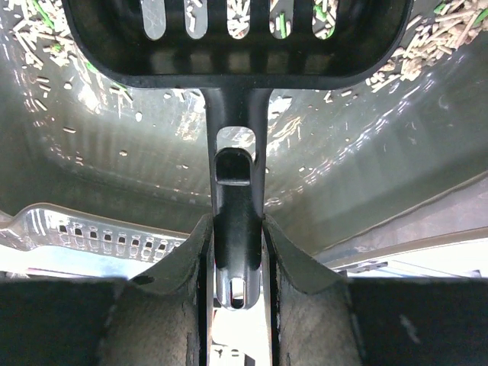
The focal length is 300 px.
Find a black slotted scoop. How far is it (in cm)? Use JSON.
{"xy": [236, 72], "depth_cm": 9.6}
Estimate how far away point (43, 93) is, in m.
0.19
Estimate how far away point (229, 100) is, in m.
0.10
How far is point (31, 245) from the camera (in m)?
0.22
